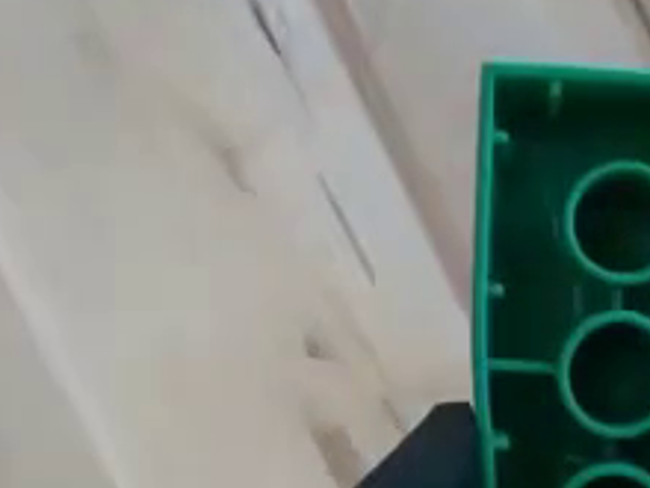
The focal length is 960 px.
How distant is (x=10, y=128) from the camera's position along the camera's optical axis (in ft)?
0.758

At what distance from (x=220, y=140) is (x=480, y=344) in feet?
0.458

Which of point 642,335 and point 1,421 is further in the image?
point 1,421

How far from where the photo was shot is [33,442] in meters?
0.229

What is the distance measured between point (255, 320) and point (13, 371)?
0.054m

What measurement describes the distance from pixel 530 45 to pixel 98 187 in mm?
103

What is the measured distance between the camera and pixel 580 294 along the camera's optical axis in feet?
0.318

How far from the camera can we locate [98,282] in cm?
22.9

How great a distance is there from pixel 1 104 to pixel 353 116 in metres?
0.078

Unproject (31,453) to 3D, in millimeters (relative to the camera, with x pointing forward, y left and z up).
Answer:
(229, 64, -47)

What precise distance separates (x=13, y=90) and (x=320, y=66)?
0.068 meters

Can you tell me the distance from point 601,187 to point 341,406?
0.136 meters

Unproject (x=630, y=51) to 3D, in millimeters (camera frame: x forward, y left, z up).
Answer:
(219, -72, 46)

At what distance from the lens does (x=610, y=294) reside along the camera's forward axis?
9.6 centimetres

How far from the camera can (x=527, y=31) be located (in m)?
0.221

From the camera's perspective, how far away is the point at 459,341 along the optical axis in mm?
221

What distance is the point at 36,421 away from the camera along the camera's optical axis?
0.229 meters

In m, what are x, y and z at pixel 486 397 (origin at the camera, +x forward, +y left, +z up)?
(0.097, -0.017, -0.016)

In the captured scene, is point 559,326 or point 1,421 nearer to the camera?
point 559,326

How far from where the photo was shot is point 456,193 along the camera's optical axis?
22.2 centimetres
